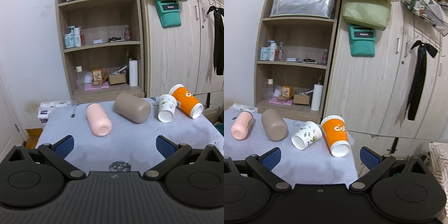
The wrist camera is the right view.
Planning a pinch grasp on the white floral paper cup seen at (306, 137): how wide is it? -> 2.4 inches
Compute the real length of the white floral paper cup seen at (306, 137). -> 4.0 inches
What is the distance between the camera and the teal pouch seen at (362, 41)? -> 21.5 inches
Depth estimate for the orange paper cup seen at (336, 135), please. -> 15.3 inches
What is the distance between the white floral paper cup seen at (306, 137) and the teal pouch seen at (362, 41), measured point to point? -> 21.7 inches
